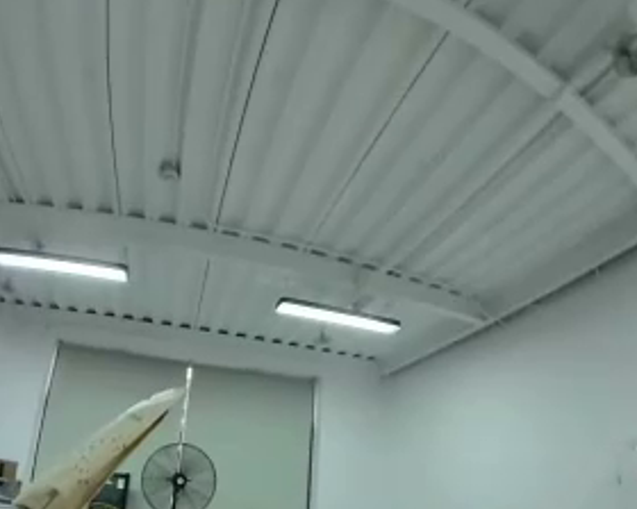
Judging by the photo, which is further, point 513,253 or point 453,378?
point 453,378

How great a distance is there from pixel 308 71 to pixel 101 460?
1.96m

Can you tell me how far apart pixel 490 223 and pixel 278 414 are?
10.856ft

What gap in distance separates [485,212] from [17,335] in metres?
5.28

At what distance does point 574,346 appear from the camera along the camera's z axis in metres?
2.68

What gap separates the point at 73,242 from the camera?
2.39m

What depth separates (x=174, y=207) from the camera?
2515 millimetres

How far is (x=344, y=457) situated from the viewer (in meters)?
4.05

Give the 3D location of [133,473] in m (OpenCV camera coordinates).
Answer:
(-2.120, 2.407, 2.971)

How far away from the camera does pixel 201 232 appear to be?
2.67 metres

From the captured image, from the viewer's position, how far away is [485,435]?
3097 millimetres

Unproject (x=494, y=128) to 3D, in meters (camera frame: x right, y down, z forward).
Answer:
(1.014, -0.772, 2.029)

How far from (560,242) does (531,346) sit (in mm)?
1019

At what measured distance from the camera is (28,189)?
7.115 feet

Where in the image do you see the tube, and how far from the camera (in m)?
[78,462], 0.149 m

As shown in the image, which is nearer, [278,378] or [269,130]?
[269,130]

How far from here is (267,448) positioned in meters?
3.81

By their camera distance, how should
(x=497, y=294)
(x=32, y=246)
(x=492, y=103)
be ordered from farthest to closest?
(x=497, y=294) > (x=32, y=246) > (x=492, y=103)
